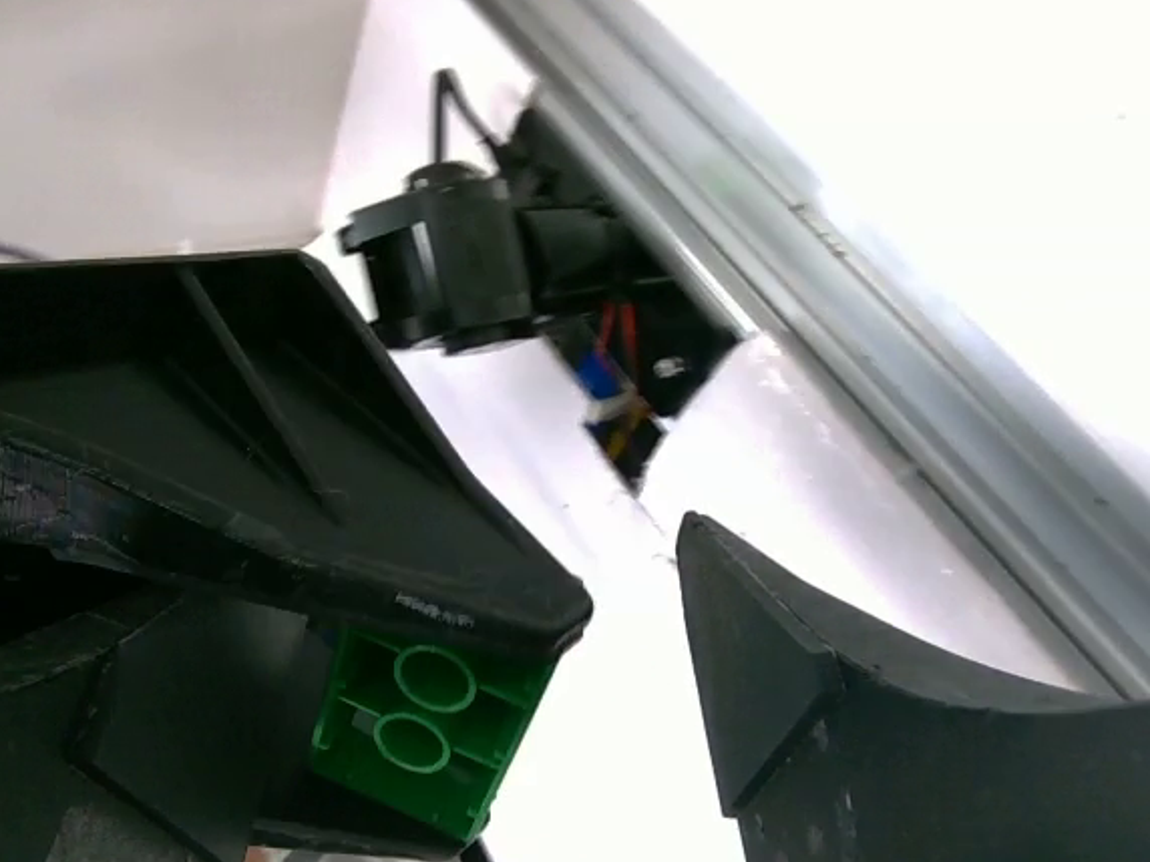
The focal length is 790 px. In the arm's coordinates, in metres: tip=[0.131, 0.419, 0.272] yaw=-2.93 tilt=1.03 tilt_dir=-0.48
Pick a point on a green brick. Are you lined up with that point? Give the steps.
Green brick: at (423, 722)
Going straight down, the gripper lands at: (1040, 363)
Gap right in the picture ≈ 0.025 m (as if seen from straight overhead; perspective puts the point's pixel left of the landing spot)
Gap up in the picture ≈ -0.015 m
Picture right, in the arm's axes = (cos(yaw), sin(yaw)) = (cos(-2.93), sin(-2.93)) = (-0.978, -0.210)
Picture up, in the arm's axes = (-sin(yaw), cos(yaw)) = (0.210, -0.978)
Move = gap right * picture right + gap up * picture up = 0.025 * (-0.978, -0.210) + (-0.015) * (0.210, -0.978) = (-0.028, 0.009) m
Target = tip + move = (0.131, 0.419) + (-0.028, 0.009) = (0.103, 0.428) m
Distance to move = sqrt((-0.028)^2 + 0.009^2) = 0.029 m
Lined up (within 0.02 m)? 0.029 >= 0.02, so no
